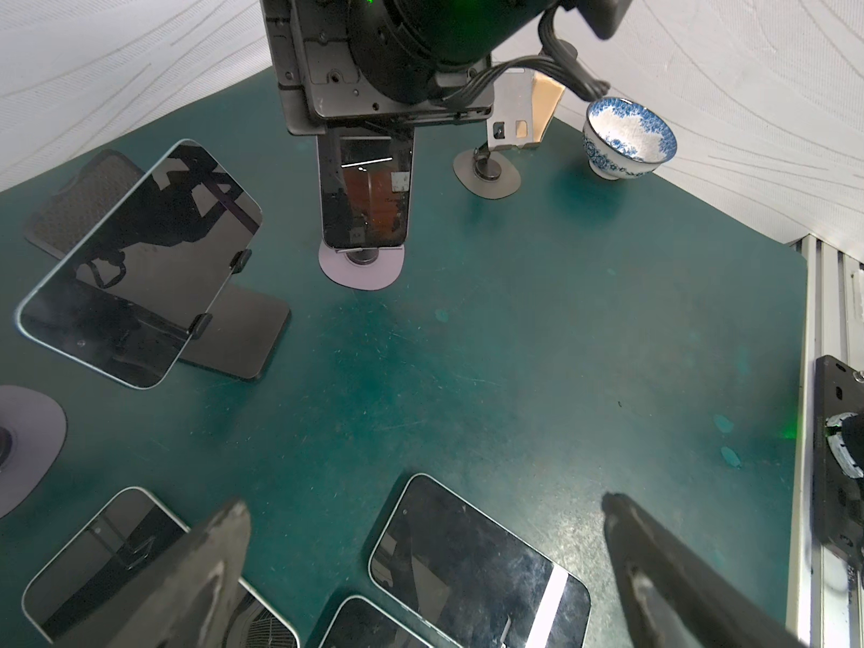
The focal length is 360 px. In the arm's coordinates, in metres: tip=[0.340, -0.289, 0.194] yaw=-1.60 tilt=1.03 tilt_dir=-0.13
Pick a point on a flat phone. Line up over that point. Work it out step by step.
Flat phone: pixel (98, 555)
Going straight down, the gripper lands at: (379, 543)
Offset right in the image: about -0.167 m
Offset up in the image: about -0.004 m
Image right, in the arm's axes = (cos(yaw), sin(yaw)) = (cos(-1.60), sin(-1.60)) = (-0.029, -1.000)
Image up, in the arm's axes = (-sin(yaw), cos(yaw)) = (1.000, -0.029)
Move = offset right * image right + offset up * image up = -0.167 * (-0.029, -1.000) + (-0.004) * (1.000, -0.029) = (0.001, 0.167) m
New position = tip + move = (0.340, -0.289) + (0.001, 0.167) = (0.341, -0.122) m
Length of the move = sqrt(0.001^2 + 0.167^2) = 0.167 m
Lined up before moving (within 0.02 m)? 0.167 >= 0.02, so no
